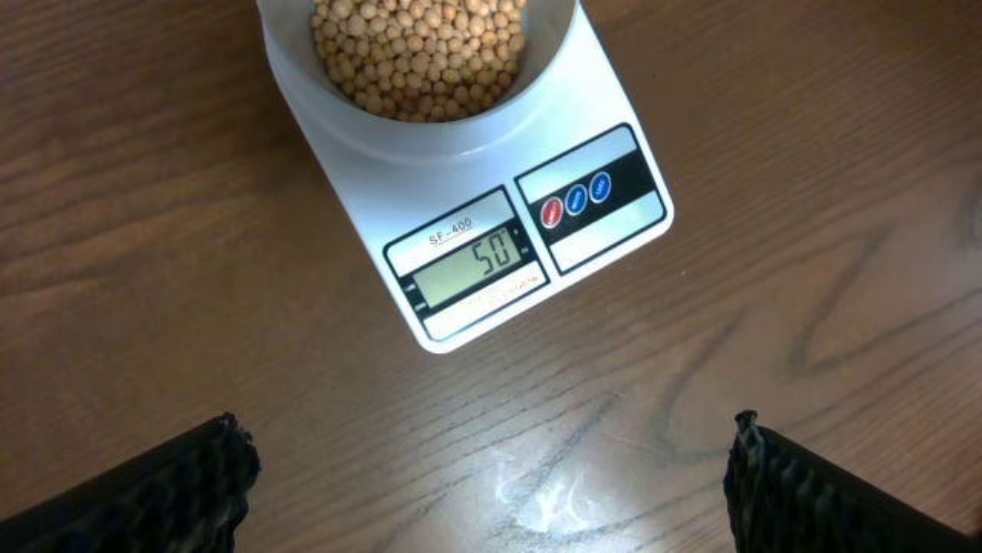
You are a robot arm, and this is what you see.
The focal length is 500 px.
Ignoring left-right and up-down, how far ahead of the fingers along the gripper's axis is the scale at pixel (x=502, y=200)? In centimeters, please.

about 16.8 cm

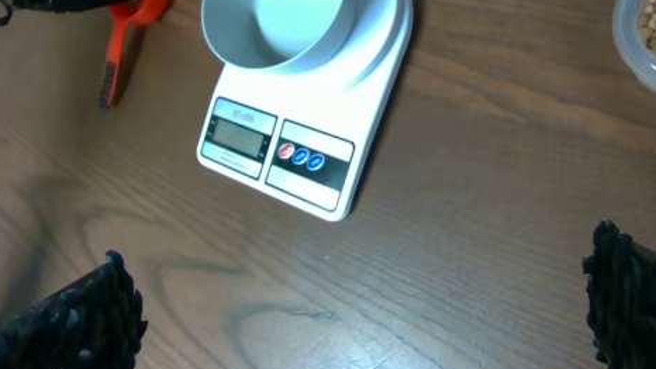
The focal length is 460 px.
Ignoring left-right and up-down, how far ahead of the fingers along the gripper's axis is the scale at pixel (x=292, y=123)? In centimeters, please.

about 26.1 cm

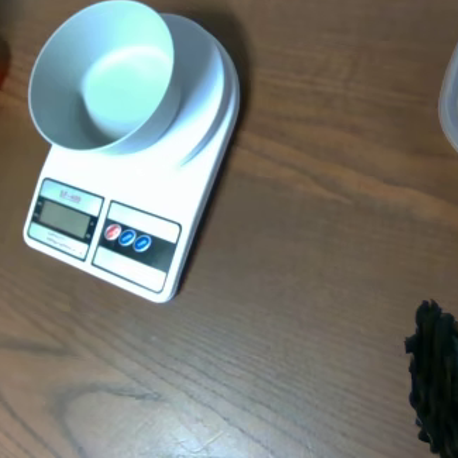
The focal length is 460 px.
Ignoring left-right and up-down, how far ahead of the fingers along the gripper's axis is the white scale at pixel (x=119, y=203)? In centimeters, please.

about 26.2 cm

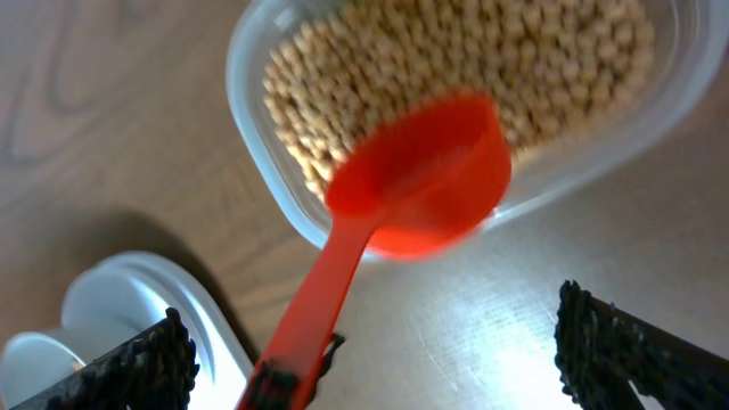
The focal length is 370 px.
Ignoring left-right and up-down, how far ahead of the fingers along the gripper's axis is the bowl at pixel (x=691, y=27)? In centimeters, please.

about 4.8 cm

